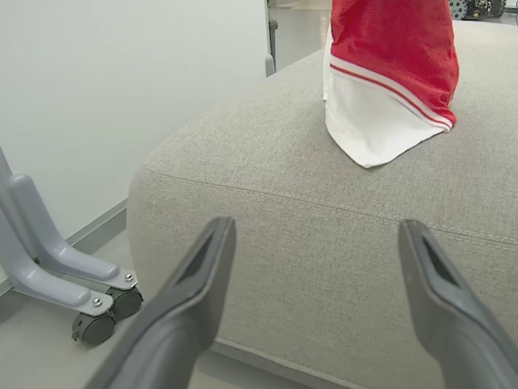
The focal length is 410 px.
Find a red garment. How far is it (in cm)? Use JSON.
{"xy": [390, 20], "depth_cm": 40.6}
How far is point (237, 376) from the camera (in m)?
0.613
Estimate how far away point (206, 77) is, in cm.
110.7
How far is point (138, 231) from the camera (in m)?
0.499
